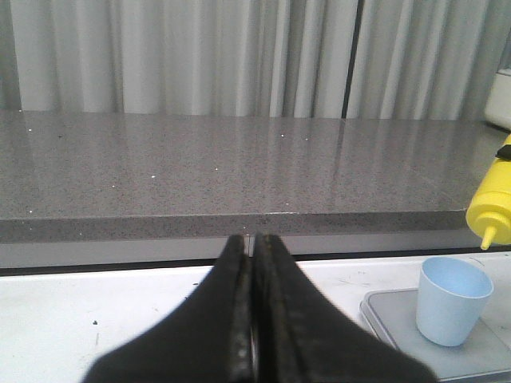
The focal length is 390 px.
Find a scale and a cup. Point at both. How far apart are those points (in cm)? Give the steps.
Scale: at (481, 359), depth ≈ 45.0 cm
Cup: at (455, 289), depth ≈ 47.0 cm
Offset across the image ≈ 7.8 cm
Depth offset = 47.0 - 45.0 = 2.0 cm
Total distance = √(offset across the image² + depth offset²) = √(7.8² + 2.0²) = 8.1 cm
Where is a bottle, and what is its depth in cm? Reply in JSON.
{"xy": [489, 211], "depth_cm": 44.8}
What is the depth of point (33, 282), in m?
0.583
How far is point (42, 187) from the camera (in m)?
0.663
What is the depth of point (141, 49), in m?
1.076
